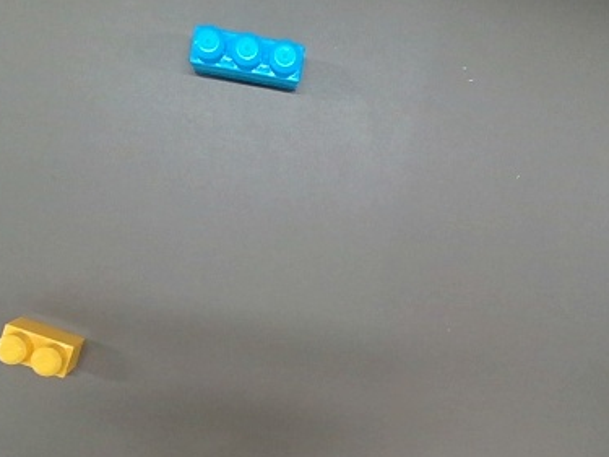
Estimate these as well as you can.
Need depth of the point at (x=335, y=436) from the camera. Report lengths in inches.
approximately 24.0 inches
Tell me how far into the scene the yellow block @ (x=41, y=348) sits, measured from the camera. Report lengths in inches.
approximately 21.0 inches
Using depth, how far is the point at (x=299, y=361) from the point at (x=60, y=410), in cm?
approximately 23.4 centimeters
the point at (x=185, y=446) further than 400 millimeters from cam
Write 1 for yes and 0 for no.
1
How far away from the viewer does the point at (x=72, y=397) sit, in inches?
approximately 23.0 inches
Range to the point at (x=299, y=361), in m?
approximately 0.603 meters
